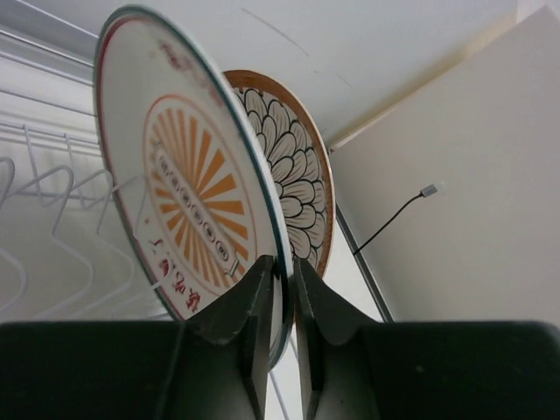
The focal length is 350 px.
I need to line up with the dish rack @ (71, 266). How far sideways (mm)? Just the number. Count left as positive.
166
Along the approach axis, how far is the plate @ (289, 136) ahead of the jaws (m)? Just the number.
0.120
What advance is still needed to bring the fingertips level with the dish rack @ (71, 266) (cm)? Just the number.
6.5
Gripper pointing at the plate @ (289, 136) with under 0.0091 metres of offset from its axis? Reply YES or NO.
NO
